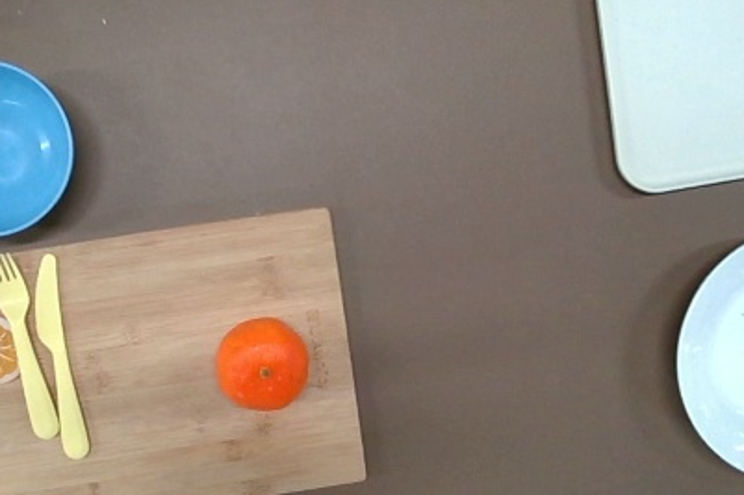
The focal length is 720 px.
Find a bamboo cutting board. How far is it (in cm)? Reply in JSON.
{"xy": [151, 299], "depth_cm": 60.0}
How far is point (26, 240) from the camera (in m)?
0.606
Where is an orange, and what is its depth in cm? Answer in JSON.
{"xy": [262, 364], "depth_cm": 54.9}
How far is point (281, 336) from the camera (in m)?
0.559
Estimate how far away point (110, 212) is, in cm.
60.7
